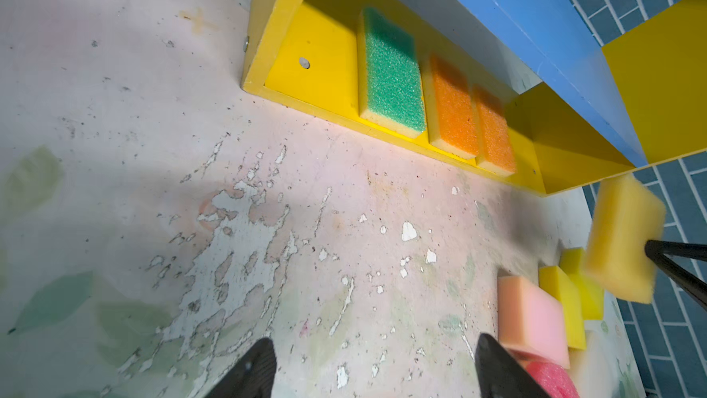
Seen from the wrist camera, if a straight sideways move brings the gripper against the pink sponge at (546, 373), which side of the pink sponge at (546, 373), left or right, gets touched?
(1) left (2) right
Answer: 1
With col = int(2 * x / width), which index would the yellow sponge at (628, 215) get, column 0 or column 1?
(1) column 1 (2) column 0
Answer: 1
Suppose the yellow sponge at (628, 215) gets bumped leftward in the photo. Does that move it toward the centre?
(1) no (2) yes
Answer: 2
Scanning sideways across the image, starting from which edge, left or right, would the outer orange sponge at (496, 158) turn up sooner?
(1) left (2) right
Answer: 2
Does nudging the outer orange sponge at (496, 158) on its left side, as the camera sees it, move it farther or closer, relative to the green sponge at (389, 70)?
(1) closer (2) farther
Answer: 2
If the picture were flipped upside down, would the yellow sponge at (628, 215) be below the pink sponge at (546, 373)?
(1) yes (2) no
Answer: 1
